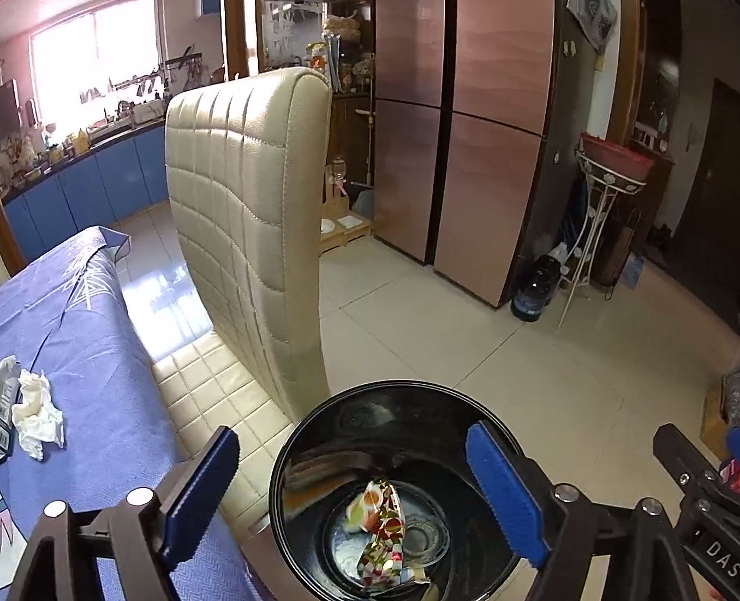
Is a blue tablecloth visible? Return a boolean.
=> true
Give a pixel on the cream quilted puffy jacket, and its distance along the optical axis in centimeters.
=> can't see any cream quilted puffy jacket
Which is closer: the surface at (518, 566), the surface at (539, 262)?
=> surface at (518, 566)
Give me the range from the camera to the colourful wrapper at (381, 539). Measure in centimeters.
=> 34.3
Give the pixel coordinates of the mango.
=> not in view
